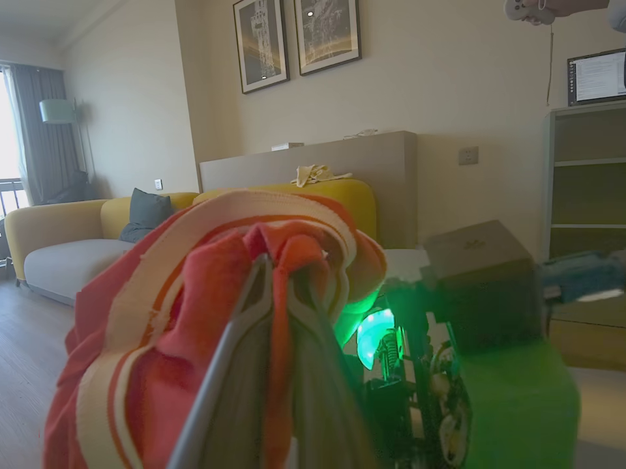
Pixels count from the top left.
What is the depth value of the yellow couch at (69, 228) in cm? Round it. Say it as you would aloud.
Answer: two hundred twenty-four centimetres
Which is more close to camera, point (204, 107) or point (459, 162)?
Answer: point (459, 162)
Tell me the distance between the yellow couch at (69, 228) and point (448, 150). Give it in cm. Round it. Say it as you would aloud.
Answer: two hundred fifty-nine centimetres
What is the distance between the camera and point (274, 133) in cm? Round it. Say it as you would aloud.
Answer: two hundred eight centimetres
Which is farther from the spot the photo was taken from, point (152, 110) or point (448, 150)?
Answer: point (152, 110)
